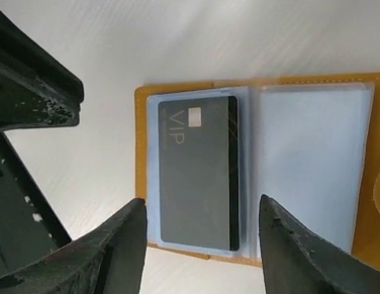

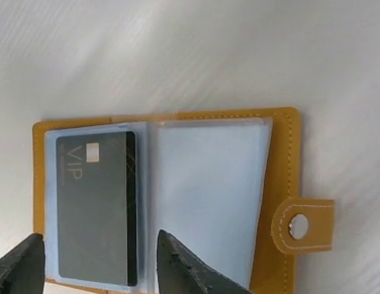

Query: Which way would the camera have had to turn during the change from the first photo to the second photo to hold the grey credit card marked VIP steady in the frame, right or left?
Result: left
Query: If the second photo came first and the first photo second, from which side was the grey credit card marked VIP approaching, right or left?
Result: left
